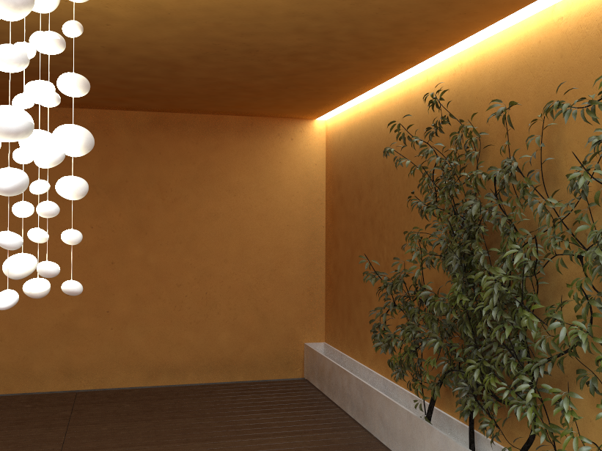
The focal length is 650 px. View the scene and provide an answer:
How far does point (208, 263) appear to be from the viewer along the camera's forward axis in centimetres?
725

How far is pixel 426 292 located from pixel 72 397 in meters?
4.22

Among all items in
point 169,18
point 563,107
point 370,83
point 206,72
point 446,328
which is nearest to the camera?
point 563,107

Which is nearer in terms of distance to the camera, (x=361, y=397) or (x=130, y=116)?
(x=361, y=397)

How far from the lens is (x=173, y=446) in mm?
5134

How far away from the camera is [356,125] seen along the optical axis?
6.62m

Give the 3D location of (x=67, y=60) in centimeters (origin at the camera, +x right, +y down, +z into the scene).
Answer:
(-176, -124, 485)

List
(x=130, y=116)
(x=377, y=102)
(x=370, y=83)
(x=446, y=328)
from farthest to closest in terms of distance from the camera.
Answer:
(x=130, y=116), (x=377, y=102), (x=370, y=83), (x=446, y=328)

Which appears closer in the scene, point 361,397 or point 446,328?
point 446,328

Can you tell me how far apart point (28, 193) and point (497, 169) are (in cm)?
494

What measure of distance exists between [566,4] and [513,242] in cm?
131

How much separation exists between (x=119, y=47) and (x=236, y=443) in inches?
125

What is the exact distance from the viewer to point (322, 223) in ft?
25.0

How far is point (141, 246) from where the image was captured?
7054mm

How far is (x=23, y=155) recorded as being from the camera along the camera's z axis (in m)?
2.35

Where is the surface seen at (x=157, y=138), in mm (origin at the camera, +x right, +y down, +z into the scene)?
(-1579, -951, 7097)

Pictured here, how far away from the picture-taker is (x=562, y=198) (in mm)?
3548

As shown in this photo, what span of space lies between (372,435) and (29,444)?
2783 mm

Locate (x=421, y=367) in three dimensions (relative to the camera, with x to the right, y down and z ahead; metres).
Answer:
(0.85, 1.00, 4.65)

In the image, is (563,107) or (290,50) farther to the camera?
(290,50)

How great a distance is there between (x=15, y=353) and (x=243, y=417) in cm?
261

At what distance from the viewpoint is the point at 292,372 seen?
7.51 m

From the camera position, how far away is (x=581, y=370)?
126 inches
